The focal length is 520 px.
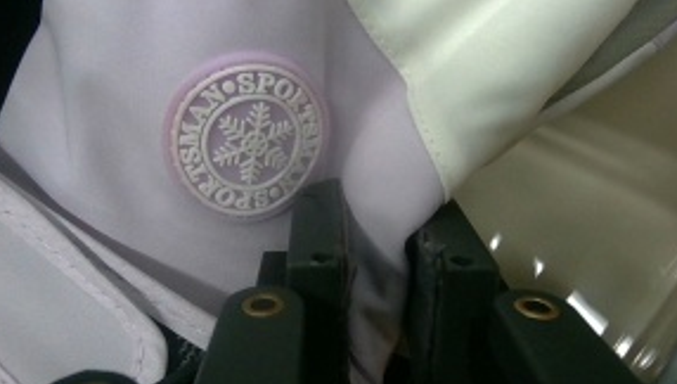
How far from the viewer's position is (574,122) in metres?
0.23

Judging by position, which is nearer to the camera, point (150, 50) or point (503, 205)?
point (150, 50)

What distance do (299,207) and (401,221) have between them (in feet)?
0.06

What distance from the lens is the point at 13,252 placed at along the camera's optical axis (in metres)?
0.09

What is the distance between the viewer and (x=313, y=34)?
3.47 inches

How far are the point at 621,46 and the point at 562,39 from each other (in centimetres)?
2.3

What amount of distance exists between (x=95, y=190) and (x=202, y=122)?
0.02 meters

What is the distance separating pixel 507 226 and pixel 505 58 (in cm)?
14.5

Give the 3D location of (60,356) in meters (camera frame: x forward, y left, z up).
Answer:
(0.083, 0.046, -0.028)

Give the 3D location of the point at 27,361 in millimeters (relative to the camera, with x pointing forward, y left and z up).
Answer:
(82, 51, -28)

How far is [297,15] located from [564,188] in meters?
0.17

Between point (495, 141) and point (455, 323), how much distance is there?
0.111 ft

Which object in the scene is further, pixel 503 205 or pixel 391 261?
pixel 503 205

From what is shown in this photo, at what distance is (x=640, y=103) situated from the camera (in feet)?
0.69

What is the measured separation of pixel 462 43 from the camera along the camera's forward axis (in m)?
0.09

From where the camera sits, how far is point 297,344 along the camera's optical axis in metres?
0.06

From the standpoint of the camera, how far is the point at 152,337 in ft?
0.28

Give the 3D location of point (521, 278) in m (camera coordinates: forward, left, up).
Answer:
(0.207, -0.073, -0.035)

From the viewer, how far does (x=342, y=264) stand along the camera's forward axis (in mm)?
75

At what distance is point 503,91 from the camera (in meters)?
0.09

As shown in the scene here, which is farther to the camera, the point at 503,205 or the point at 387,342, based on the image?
the point at 503,205
